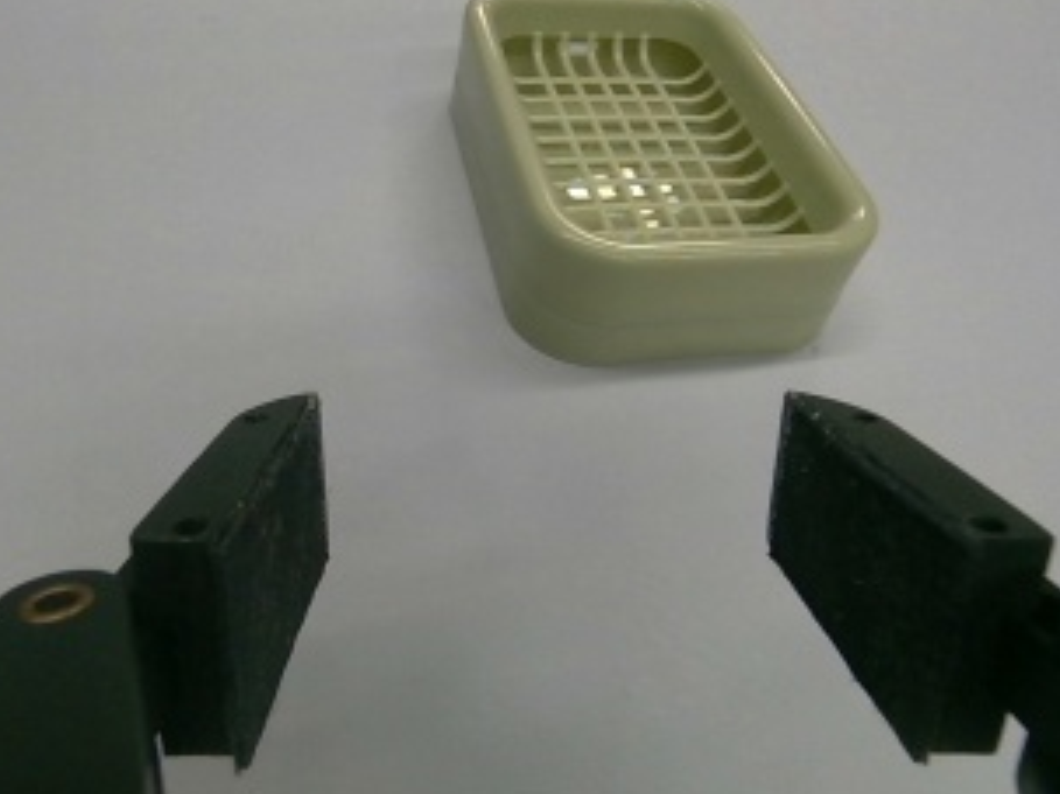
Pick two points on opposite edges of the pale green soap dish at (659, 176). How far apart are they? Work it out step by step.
Actual span ≈ 9.7 cm
Edge pixels: (467, 174), (851, 174)
Span in pixels = 851 − 467 = 384 px
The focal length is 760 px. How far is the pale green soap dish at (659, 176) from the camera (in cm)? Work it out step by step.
Depth = focal length × actual span / span in pixels = 760 × 9.7 / 384 = 19.2 cm
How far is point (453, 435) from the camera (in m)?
0.165
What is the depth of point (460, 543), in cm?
15.0
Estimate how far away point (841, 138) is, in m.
0.253
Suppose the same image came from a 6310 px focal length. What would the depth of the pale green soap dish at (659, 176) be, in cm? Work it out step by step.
Depth = focal length × actual span / span in pixels = 6310 × 9.7 / 384 = 159.4 cm
